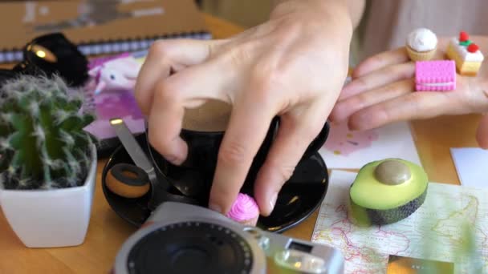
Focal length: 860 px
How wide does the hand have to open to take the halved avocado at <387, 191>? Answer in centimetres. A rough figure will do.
6 centimetres

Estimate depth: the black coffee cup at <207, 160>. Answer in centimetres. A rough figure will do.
56 centimetres

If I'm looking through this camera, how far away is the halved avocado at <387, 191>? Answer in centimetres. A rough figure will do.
57 centimetres

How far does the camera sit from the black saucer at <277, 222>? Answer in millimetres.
576 millimetres

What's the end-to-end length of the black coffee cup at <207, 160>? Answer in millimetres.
112 millimetres

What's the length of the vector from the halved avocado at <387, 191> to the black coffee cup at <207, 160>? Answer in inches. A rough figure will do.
5 inches

